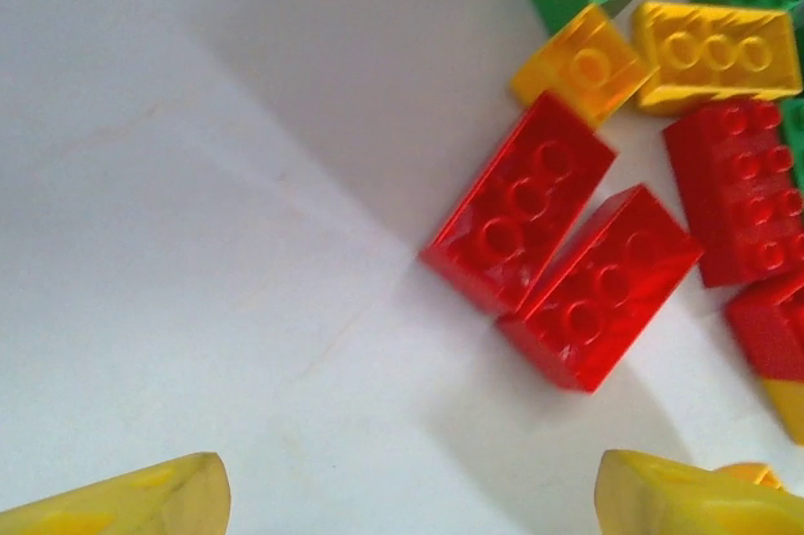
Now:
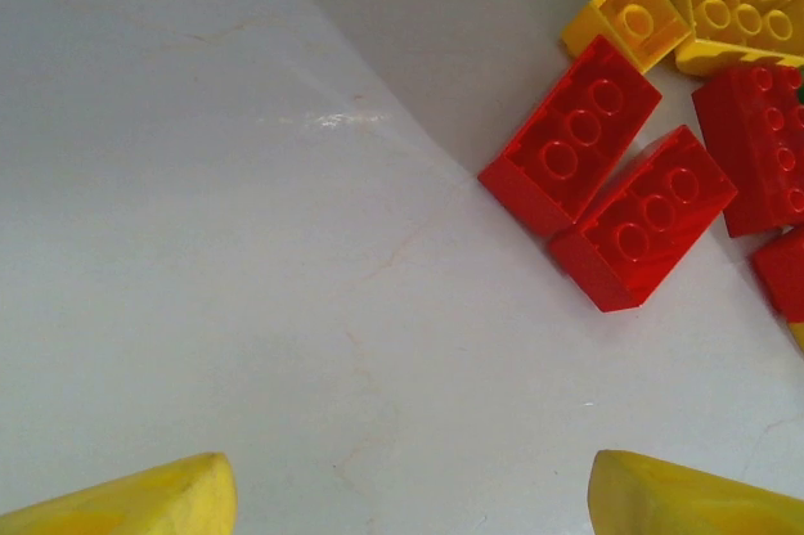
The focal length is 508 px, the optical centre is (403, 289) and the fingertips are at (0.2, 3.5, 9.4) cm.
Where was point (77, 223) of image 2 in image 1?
out of view
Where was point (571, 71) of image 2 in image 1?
[515, 134]
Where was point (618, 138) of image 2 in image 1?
[568, 206]
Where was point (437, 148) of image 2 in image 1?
[374, 224]
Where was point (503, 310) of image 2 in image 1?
[450, 396]
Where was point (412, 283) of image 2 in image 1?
[350, 376]
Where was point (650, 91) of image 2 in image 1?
[603, 152]
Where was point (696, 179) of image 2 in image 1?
[656, 243]
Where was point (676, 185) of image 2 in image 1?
[634, 251]
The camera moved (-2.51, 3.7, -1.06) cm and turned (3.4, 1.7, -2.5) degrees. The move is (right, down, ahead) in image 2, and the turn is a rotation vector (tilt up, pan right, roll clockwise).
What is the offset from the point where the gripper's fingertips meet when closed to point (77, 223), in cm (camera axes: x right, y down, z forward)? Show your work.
Same point in image 1: out of view, so can't triangulate
Depth by eye ≈ 13.9 cm
Right of the camera = (x - centre x) * depth / focal length = (77 - 403) * 13.9 / 508 = -8.9 cm
Down from the camera = (y - centre y) * depth / focal length = (223 - 289) * 13.9 / 508 = -1.8 cm
From the fingertips = (right, down, depth) - fingertips = (-8.9, -1.8, 13.9) - (0.2, 3.5, 9.4) = (-9.1, -5.3, 4.5) cm
Between the fingers? no
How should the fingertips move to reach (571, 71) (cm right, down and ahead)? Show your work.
Same point in image 1: (515, 134)
Lens distortion: small
With the camera's turn undone = (515, 134) rotated by (-3.4, -1.7, 2.5) degrees = (504, 172)
Disparity in y = 172 - 71 = 101 px
Pixels from centre = 172 - 289 = -117 px
Depth = (focal length * move down - pixels from centre * move ahead) / disparity = (508 * 3.7 - (-117) * (-1.06)) / 101 = (1879.6 - 124.02) / 101 = 1755.58 / 101 = 17.4 cm
Right of the camera = (x - centre x) * depth / focal length = (571 - 403) * 17.4 / 508 = 5.8 cm
Down from the camera = (y - centre y) * depth / focal length = (71 - 289) * 17.4 / 508 = -7.5 cm
From the fingertips = (right, down, depth) - fingertips = (5.8, -7.5, 17.4) - (0.2, 3.5, 9.4) = (5.6, -11.0, 8.0) cm
Between the fingers? no
